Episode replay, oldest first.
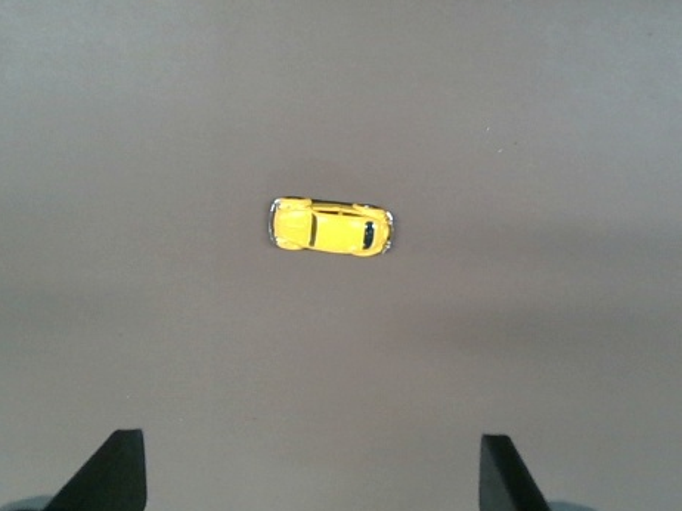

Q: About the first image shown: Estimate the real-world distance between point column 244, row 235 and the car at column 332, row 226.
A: Approx. 9.1 centimeters
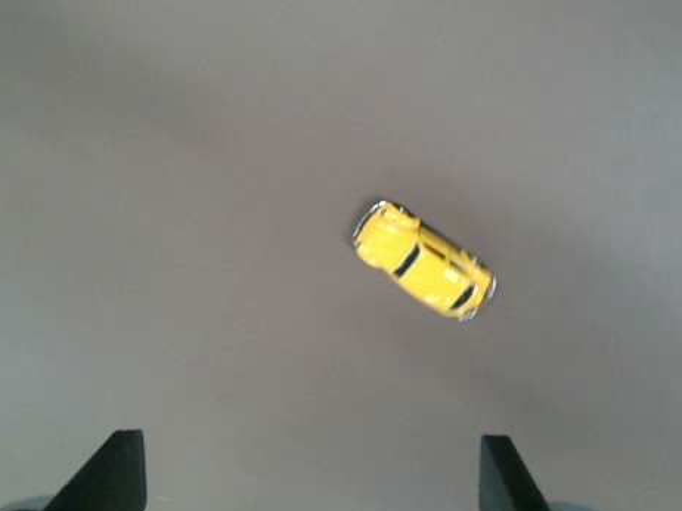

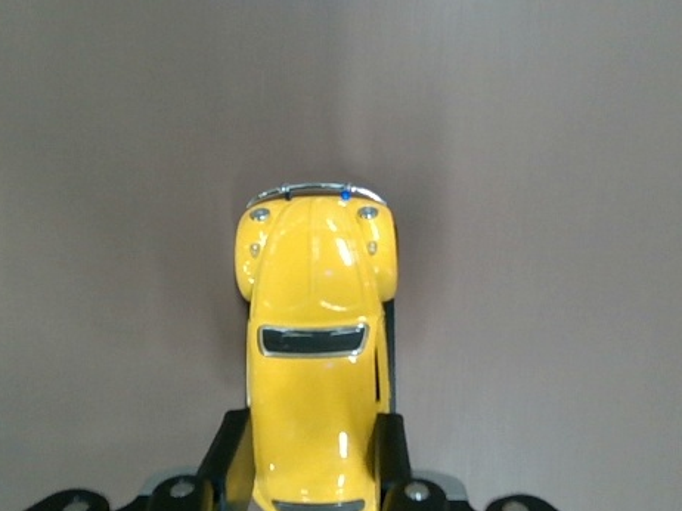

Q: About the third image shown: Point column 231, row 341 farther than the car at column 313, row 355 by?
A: Approx. 3.5 centimeters
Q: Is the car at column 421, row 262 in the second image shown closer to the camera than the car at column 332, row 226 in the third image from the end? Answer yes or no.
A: Yes
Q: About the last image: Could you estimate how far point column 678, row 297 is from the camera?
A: Approx. 17.9 centimeters
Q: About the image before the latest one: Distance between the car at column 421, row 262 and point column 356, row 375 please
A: Approx. 13.1 centimeters
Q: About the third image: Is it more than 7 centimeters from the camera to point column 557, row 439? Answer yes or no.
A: Yes
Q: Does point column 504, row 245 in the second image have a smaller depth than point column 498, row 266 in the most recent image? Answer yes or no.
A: No
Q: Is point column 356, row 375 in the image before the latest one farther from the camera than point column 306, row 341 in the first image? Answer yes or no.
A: No
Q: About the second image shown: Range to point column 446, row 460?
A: Approx. 50.2 centimeters
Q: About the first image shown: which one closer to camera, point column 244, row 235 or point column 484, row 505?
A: Point column 484, row 505
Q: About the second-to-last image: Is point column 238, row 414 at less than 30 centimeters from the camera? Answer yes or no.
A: No
